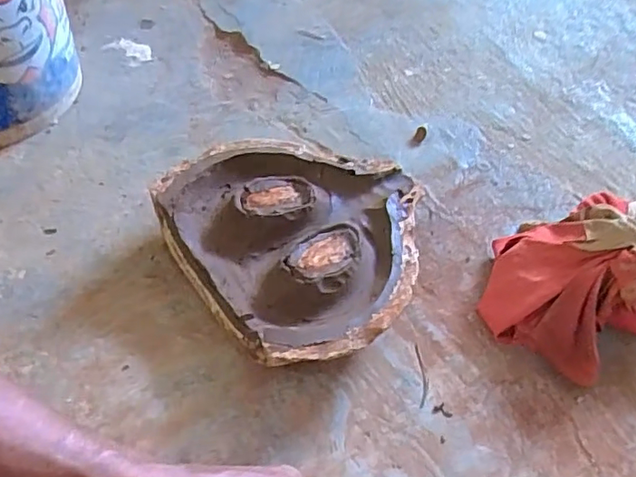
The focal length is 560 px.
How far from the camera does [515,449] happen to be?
49.3 cm

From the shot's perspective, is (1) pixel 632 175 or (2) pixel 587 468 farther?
(1) pixel 632 175

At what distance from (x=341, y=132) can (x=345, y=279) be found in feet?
0.82

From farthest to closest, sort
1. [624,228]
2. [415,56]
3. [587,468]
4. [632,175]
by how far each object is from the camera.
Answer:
[415,56]
[632,175]
[624,228]
[587,468]

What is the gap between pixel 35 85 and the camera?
0.67m

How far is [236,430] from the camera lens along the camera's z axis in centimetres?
48.8

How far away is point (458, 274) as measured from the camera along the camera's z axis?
23.79 inches

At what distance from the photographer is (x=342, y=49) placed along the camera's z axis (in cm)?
83.2

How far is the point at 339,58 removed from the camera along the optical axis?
817 millimetres

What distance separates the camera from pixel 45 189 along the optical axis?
0.64 m

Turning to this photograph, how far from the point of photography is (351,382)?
0.52 meters

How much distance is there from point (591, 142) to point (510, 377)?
363mm

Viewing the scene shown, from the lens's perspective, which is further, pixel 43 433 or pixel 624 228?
pixel 624 228

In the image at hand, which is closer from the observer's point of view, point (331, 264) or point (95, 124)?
point (331, 264)

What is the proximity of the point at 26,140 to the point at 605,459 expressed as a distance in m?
0.71

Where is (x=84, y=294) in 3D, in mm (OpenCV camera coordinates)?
(-235, 56, 565)

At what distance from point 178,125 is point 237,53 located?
166 mm

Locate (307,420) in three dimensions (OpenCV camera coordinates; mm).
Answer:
(-9, 161, 497)

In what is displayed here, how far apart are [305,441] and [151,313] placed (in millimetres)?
199

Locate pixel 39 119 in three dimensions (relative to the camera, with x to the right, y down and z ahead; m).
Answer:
(-0.344, -0.147, 0.691)

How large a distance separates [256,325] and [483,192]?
0.34 meters

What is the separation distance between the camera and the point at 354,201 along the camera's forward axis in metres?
0.61

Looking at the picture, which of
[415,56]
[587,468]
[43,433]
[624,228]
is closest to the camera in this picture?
[43,433]
